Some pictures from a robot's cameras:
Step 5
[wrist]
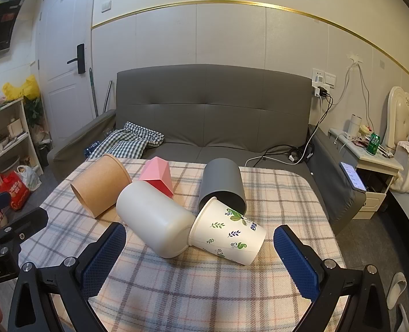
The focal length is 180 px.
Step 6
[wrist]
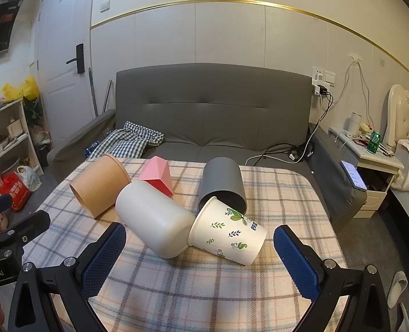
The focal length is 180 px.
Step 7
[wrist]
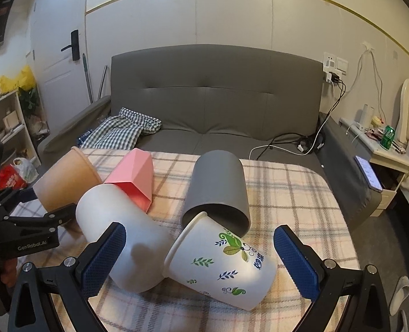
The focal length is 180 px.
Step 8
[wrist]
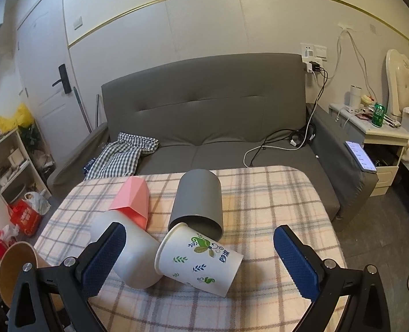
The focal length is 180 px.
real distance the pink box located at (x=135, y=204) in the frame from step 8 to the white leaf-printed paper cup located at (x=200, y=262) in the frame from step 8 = 14 cm
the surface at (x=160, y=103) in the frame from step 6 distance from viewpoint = 94 cm
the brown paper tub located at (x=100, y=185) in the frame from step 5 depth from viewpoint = 24 cm
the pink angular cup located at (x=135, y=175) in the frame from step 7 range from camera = 20 cm
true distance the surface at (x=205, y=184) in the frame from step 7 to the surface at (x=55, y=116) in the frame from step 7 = 188 cm
